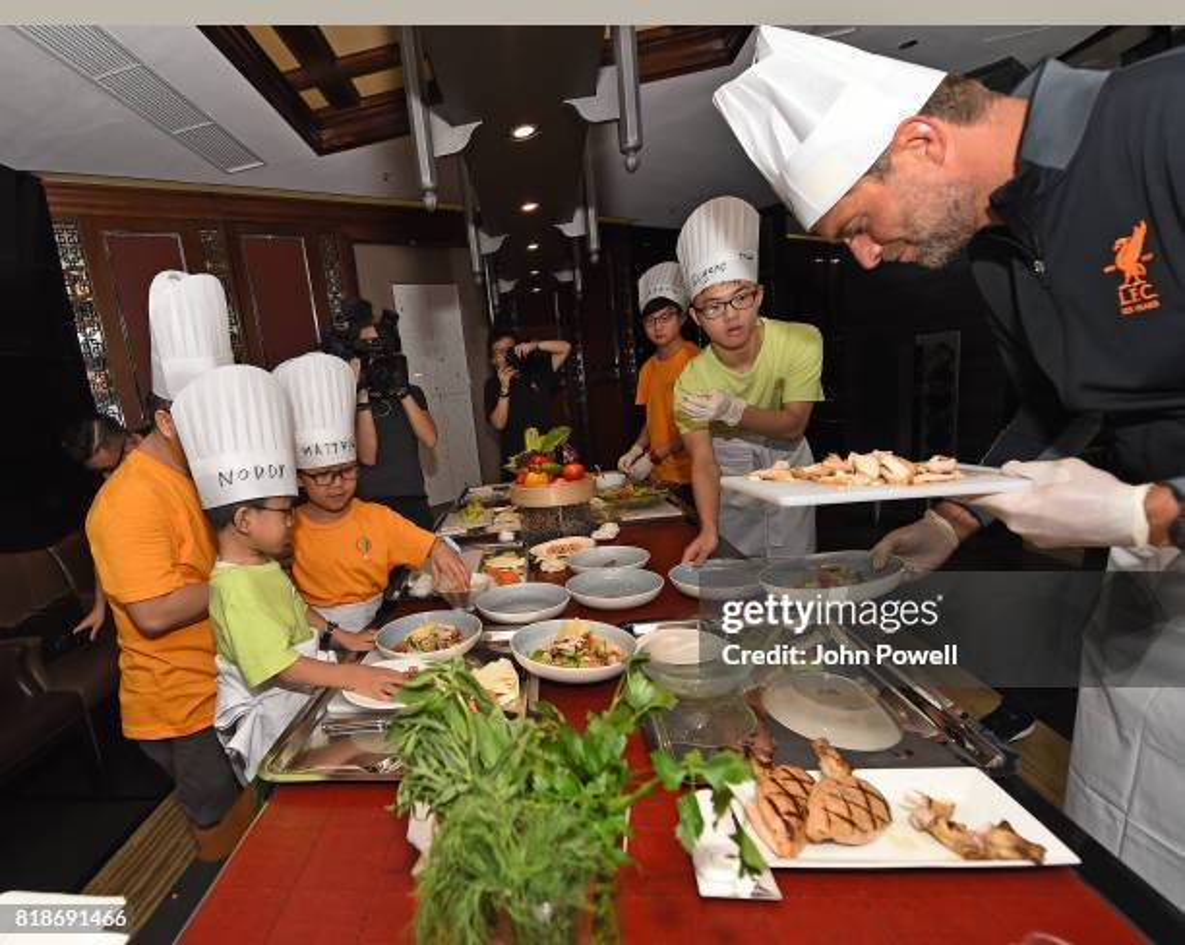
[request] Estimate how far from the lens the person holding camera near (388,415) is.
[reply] roughly 9.2 feet
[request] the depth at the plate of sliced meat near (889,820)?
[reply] roughly 2.7 feet
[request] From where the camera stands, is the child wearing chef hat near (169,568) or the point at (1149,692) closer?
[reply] the point at (1149,692)
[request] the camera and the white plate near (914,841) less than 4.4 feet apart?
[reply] yes
